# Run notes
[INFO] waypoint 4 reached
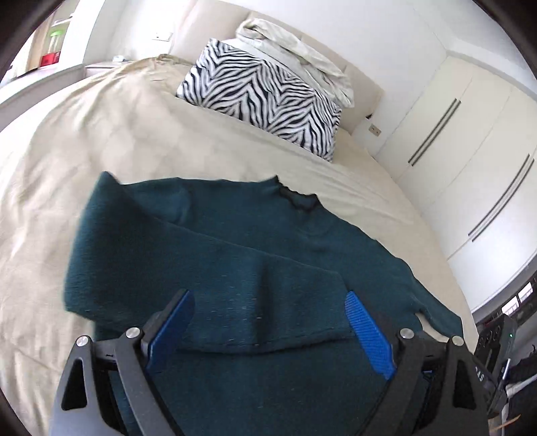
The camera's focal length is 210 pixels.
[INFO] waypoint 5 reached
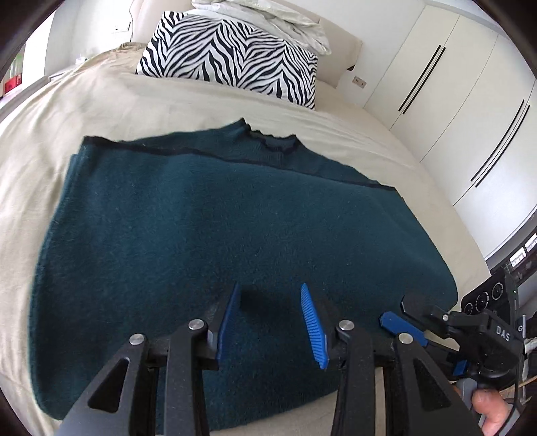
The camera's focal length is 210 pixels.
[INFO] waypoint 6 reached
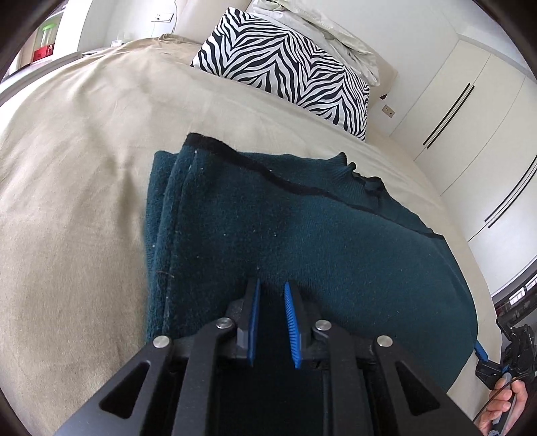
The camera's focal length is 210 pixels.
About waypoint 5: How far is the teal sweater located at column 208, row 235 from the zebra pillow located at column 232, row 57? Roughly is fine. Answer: About 590 mm
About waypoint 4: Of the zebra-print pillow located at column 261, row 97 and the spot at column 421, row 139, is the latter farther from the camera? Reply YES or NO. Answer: YES
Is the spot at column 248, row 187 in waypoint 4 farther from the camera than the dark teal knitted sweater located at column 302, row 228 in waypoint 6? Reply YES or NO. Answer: YES
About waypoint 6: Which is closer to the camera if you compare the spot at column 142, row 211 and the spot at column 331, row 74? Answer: The spot at column 142, row 211
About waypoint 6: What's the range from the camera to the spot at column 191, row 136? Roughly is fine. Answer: About 132 mm
